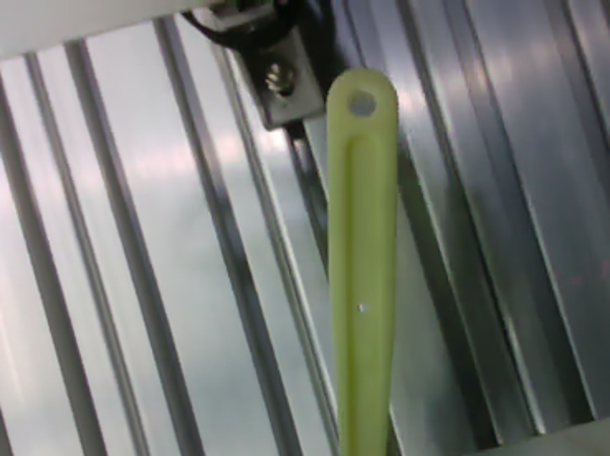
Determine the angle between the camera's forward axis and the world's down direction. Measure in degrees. 10
